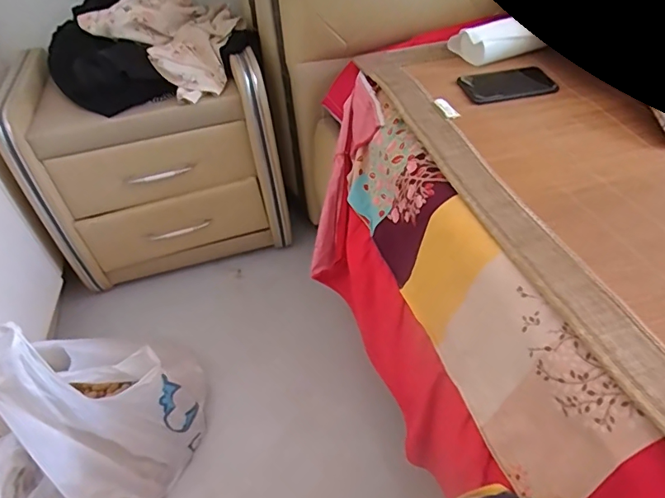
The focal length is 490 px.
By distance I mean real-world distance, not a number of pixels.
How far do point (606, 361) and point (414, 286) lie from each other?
260 mm

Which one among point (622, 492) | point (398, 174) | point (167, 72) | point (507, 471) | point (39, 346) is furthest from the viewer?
point (167, 72)

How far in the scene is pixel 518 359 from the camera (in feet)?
1.580

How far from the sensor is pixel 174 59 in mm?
930

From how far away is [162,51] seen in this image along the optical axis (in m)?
0.902

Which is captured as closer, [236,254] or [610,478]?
[610,478]

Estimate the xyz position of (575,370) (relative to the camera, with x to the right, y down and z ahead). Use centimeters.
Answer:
(21.6, 10.8, 43.2)

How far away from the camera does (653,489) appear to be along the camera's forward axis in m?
0.369

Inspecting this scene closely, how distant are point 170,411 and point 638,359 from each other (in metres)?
0.676

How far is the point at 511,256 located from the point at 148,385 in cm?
58.7

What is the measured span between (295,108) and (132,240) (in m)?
0.500

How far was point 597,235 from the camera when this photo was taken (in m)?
0.524

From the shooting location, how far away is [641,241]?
1.695 ft

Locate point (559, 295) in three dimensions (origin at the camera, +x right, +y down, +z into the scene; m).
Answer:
(0.218, 0.045, 0.466)

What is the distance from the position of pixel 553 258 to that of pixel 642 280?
0.083 m

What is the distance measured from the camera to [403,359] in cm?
68.1

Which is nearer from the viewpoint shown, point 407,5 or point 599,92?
point 599,92

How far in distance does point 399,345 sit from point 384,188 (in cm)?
22.8

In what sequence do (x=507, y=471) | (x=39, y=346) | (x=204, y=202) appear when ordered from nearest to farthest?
(x=507, y=471), (x=39, y=346), (x=204, y=202)

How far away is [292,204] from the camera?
1.087m

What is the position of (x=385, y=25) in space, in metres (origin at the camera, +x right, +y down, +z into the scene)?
(0.091, -0.380, 0.828)

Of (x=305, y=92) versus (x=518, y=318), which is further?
(x=305, y=92)

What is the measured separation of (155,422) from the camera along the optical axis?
78.8cm
